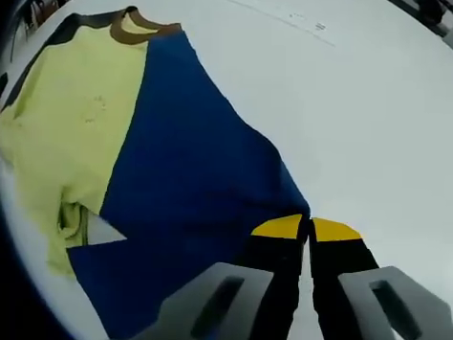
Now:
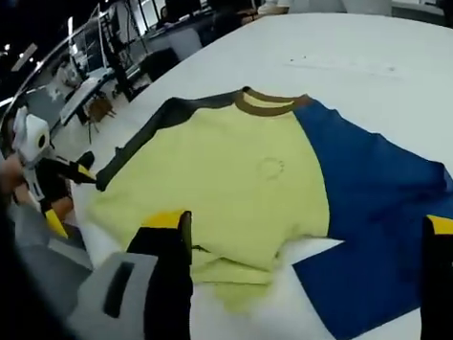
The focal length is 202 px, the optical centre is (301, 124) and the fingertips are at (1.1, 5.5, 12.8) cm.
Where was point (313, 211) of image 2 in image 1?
[97, 172]
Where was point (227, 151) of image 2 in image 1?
[73, 83]
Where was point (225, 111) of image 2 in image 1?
[98, 32]
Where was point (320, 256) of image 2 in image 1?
[98, 247]
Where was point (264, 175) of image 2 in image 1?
[84, 116]
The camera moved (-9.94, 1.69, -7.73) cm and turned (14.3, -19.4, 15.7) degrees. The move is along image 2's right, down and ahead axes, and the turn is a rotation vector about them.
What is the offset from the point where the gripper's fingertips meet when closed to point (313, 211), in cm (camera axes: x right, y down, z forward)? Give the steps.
In image 1: (97, 172)
Lens distortion: too large to triangulate
Estimated depth ≈ 18.2 cm
Right of the camera ≈ 1.2 cm
Down from the camera ≈ 8.3 cm
From the fingertips = (right, down, depth) - fingertips = (1.2, 8.3, 18.2) - (1.1, 5.5, 12.8) = (0.1, 2.8, 5.4) cm
Between the fingers? no
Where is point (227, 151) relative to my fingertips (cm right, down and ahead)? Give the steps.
In image 1: (73, 83)
Lens distortion: too large to triangulate
Estimated depth ≈ 26.1 cm
Right of the camera ≈ -10.1 cm
Down from the camera ≈ 3.7 cm
From the fingertips = (right, down, depth) - fingertips = (-10.1, 3.7, 26.1) - (1.1, 5.5, 12.8) = (-11.2, -1.8, 13.3) cm
Between the fingers? no
